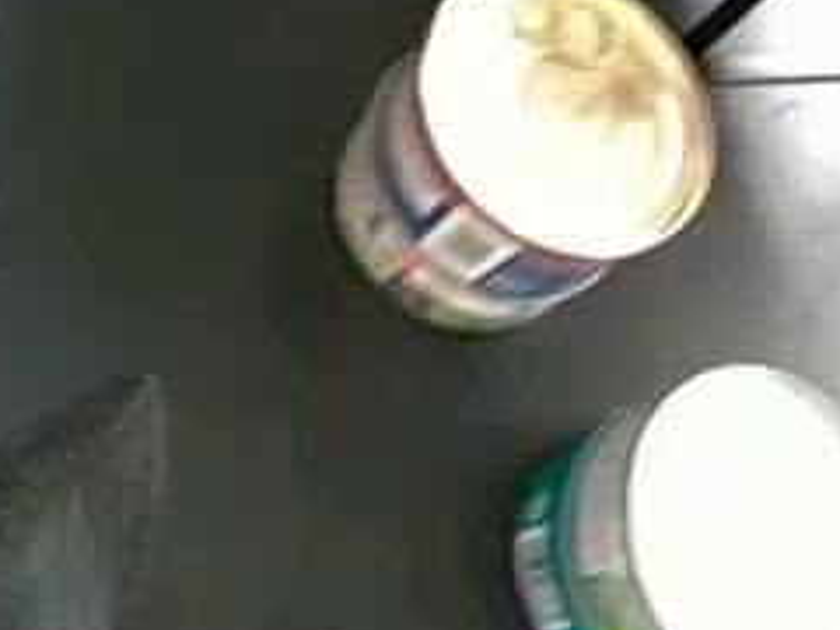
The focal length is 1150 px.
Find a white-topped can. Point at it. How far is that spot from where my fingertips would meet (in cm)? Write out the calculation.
Where the fingertips would meet: at (567, 437), depth ≈ 10.9 cm
White-topped can: at (523, 166), depth ≈ 29.2 cm
Ahead = object depth - fingertip depth = 29.2 - 10.9 = 18.3 cm
Right of the fingertips ≈ 0.6 cm
Down from the fingertips ≈ -3.8 cm
Total distance = sqrt(ahead^2 + right^2 + down^2) = sqrt(18.3^2 + 0.6^2 + (-3.8)^2) = 18.7 cm
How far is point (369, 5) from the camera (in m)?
0.38
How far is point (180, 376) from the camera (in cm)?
31.2
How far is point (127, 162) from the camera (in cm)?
32.9
